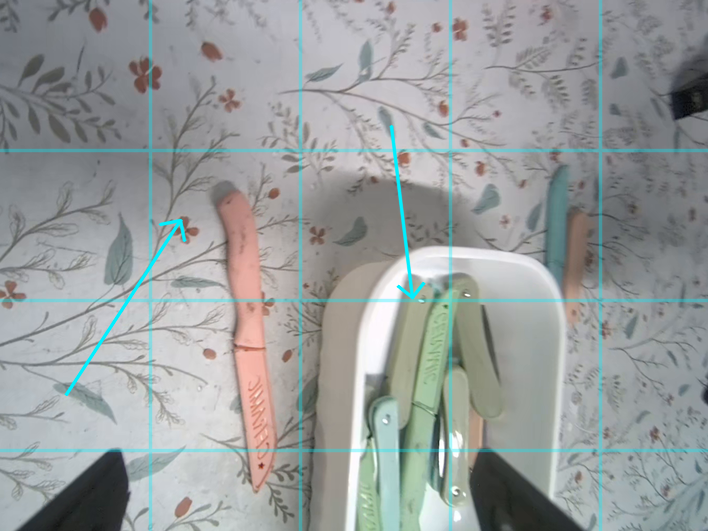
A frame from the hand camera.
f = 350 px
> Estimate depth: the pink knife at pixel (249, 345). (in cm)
20.2
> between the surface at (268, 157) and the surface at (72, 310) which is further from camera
surface at (268, 157)
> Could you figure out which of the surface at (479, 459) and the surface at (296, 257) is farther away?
surface at (296, 257)
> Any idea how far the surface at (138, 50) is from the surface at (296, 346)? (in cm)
18.2
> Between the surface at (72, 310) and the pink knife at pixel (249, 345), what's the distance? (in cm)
9.5
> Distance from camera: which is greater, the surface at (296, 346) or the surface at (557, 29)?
surface at (557, 29)
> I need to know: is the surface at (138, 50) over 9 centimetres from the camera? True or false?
true
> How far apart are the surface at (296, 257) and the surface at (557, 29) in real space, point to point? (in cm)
31.9
